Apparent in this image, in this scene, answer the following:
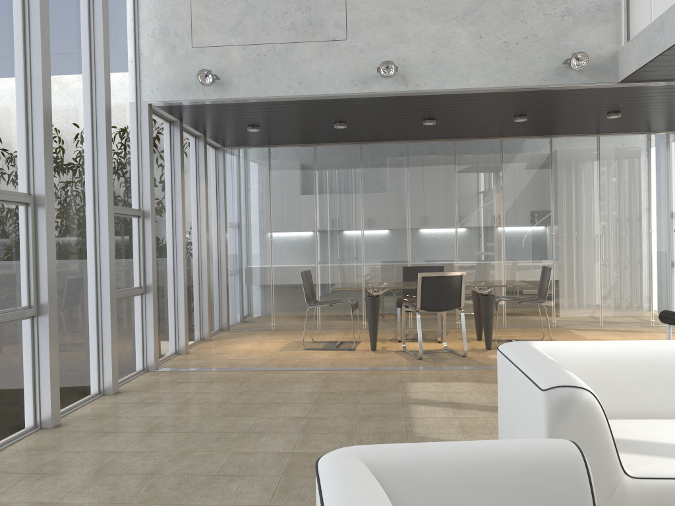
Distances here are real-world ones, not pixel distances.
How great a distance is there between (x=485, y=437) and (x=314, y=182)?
5.44 meters

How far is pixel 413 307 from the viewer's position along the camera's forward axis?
20.9 ft

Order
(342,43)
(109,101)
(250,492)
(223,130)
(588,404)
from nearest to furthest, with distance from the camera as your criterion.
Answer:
1. (588,404)
2. (250,492)
3. (109,101)
4. (342,43)
5. (223,130)

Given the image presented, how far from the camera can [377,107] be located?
627 cm

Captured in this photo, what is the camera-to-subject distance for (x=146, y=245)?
19.2 feet

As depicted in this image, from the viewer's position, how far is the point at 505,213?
27.2 feet

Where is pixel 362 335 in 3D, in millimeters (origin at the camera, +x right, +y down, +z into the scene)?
(336, 1116, 7946)

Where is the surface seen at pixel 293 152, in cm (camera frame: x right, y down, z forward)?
(-64, -146, 850)

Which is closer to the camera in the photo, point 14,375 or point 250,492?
point 250,492

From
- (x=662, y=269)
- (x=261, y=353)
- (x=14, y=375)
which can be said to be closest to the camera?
(x=14, y=375)

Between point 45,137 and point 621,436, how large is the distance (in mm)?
3912

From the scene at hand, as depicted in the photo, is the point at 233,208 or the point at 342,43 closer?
the point at 342,43

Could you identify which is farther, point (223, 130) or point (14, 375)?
point (223, 130)

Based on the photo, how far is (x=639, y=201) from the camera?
319 inches

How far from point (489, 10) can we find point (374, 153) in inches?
122

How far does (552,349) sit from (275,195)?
609 cm

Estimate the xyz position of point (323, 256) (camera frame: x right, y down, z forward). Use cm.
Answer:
(-20, 5, 851)

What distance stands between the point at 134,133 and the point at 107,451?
10.8 feet

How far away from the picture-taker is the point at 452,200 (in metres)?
8.30

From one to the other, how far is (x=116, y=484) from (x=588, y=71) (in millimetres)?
5175

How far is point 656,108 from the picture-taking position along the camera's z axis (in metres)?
6.59

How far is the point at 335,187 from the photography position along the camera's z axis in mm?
8463

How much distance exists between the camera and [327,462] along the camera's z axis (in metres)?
1.42
